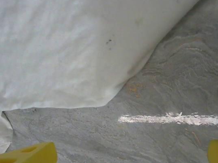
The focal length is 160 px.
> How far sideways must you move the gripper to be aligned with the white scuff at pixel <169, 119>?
Right 0.035 m.
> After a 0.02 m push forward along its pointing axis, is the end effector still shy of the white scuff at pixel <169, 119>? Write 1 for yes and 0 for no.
1
